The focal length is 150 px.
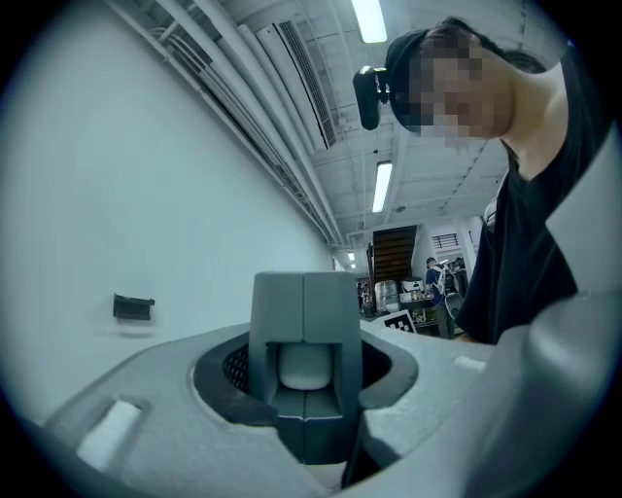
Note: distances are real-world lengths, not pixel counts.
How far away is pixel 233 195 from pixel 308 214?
150.6 centimetres

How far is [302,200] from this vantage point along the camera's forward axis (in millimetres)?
2349

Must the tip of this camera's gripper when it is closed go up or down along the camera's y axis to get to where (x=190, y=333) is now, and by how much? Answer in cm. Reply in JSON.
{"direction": "down", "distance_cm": 42.2}

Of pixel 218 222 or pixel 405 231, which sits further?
pixel 405 231

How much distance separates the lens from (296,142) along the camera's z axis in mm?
1265

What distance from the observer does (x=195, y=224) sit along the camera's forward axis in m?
0.767

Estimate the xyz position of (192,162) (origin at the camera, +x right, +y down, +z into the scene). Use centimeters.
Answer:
(-74.9, -55.1, 74.5)

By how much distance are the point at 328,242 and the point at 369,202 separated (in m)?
1.561

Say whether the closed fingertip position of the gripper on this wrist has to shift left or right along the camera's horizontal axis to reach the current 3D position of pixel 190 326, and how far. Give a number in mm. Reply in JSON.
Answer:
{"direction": "left", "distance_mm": 647}

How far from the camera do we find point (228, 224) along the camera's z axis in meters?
1.030

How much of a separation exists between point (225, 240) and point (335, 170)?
1860 millimetres

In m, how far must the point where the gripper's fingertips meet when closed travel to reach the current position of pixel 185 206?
0.981

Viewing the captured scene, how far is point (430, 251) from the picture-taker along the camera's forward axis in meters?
2.989

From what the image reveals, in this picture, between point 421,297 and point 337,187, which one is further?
point 421,297

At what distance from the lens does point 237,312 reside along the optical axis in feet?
3.168

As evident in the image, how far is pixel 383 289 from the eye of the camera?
379.6cm

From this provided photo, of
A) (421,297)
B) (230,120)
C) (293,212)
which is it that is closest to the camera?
(230,120)

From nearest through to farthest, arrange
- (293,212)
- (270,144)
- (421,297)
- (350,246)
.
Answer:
(270,144) → (293,212) → (421,297) → (350,246)

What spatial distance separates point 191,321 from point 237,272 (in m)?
0.475

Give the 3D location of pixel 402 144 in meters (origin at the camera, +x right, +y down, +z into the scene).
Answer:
(1.140, -1.215, 1.353)

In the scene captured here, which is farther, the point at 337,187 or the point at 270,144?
the point at 337,187

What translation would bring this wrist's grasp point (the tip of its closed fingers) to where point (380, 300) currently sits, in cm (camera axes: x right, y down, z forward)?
(207.7, 146.6, 366.5)

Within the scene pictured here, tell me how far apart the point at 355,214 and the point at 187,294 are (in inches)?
128.89

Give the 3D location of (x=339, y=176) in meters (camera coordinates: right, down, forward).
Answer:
(0.521, -1.116, 2.179)

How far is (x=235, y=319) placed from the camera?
0.936 meters

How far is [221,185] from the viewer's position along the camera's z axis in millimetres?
981

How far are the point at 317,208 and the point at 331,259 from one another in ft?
7.956
